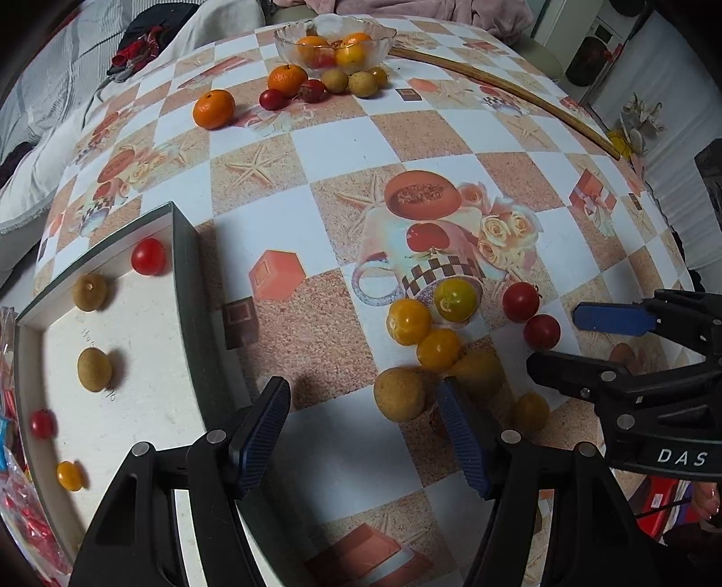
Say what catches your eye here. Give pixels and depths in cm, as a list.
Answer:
- red tomato (147, 256): 12.4 cm
- round tan longan (399, 393): 11.3 cm

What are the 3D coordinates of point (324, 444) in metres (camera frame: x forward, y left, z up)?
(0.124, 0.019, -0.066)

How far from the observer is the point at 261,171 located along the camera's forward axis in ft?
0.547

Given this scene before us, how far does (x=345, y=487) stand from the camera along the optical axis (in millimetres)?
117

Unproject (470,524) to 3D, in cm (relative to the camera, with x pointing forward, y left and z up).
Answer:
(11.3, -6.0, -12.0)

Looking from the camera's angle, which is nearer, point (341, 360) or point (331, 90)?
point (341, 360)

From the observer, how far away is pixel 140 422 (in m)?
0.110

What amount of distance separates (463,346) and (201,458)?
0.130 m

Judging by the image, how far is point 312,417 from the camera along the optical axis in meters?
0.127

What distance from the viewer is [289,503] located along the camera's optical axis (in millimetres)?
113

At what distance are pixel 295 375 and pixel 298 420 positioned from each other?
0.023 meters

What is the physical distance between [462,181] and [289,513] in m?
0.232

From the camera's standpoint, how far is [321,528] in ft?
0.359

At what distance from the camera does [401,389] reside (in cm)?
11.3

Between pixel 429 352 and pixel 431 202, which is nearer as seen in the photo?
pixel 429 352

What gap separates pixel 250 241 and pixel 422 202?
109 millimetres

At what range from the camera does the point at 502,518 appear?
0.044 metres
